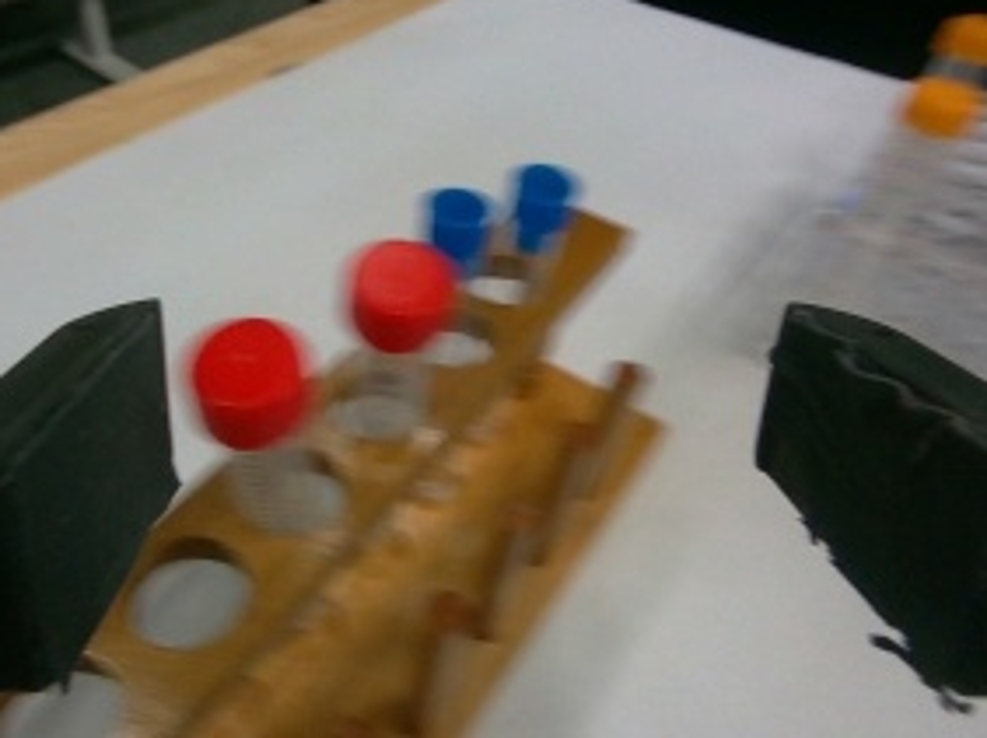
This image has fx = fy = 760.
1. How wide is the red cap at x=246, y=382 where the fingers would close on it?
about 20 millimetres
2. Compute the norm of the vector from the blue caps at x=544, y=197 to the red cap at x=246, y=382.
about 94 millimetres
